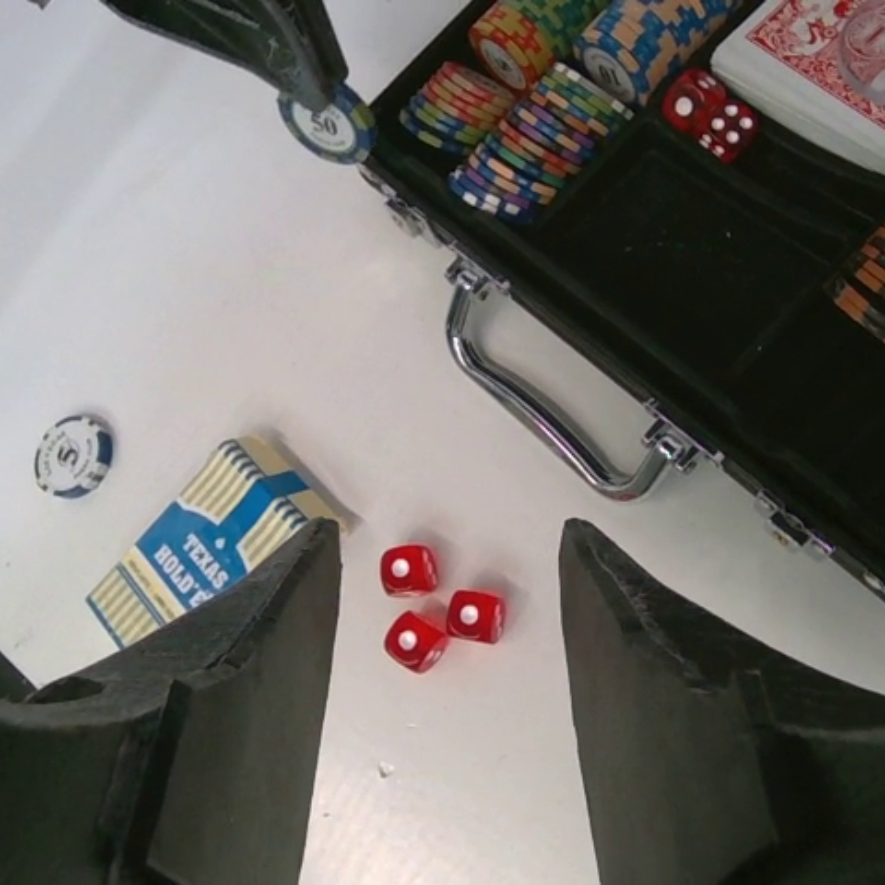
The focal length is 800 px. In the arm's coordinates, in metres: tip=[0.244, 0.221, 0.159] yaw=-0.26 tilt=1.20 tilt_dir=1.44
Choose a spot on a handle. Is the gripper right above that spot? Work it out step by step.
Handle: pixel (622, 487)
Spot straight below the gripper: (583, 607)
Gap right in the picture ≈ 0.018 m
Gap up in the picture ≈ 0.042 m
Picture right, in the arm's axes = (cos(yaw), sin(yaw)) = (cos(-0.26), sin(-0.26)) = (0.966, -0.257)
Picture up, in the arm's axes = (-sin(yaw), cos(yaw)) = (0.257, 0.966)
Move = gap right × picture right + gap up × picture up = 0.018 × (0.966, -0.257) + 0.042 × (0.257, 0.966) = (0.028, 0.036) m
Target = tip + move = (0.244, 0.221) + (0.028, 0.036) = (0.272, 0.257) m
Distance to move = √(0.028² + 0.036²) = 0.046 m
Lined up (within 0.02 m)? 0.046 ≥ 0.02, so no
